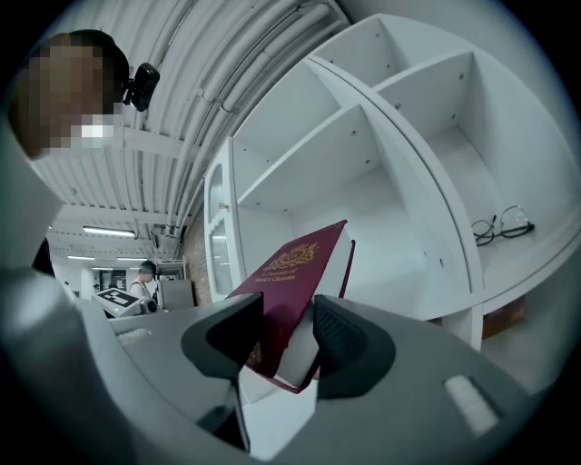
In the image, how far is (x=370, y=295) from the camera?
0.342m

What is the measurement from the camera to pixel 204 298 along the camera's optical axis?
165.1 centimetres

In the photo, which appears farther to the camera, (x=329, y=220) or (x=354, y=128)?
(x=329, y=220)

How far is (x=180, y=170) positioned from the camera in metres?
1.160

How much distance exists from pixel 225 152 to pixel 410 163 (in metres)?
0.563

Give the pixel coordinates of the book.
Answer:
(294,269)

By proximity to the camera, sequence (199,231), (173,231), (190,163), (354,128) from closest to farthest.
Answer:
(354,128)
(190,163)
(199,231)
(173,231)

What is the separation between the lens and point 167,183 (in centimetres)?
174.8

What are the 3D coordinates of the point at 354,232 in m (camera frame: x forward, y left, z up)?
(0.390, -0.192, -0.007)

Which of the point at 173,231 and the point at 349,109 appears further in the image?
the point at 173,231

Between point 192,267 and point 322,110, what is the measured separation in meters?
2.843

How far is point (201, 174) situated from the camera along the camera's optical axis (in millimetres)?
1422

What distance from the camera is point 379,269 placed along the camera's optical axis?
0.334 metres

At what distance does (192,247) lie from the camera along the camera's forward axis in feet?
7.215

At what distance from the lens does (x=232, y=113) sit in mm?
844

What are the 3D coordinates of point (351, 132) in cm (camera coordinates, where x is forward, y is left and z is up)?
(22.0, -11.9, 19.1)

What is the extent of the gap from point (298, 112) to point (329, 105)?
0.124m

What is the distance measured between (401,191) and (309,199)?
28.3cm
